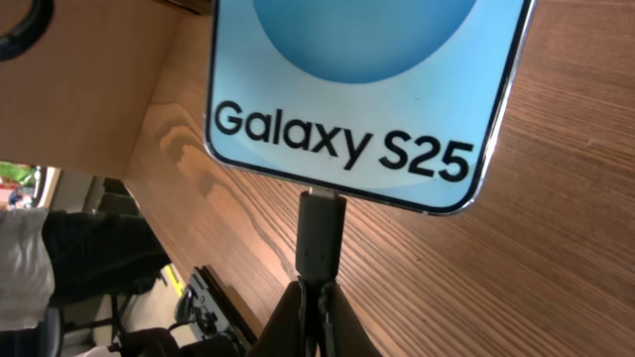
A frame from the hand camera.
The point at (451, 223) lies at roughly 11.2 inches from the camera.
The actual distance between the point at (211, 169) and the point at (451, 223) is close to 14.8 inches.
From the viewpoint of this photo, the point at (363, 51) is 2.8 inches away.
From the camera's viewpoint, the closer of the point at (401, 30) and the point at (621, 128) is the point at (401, 30).
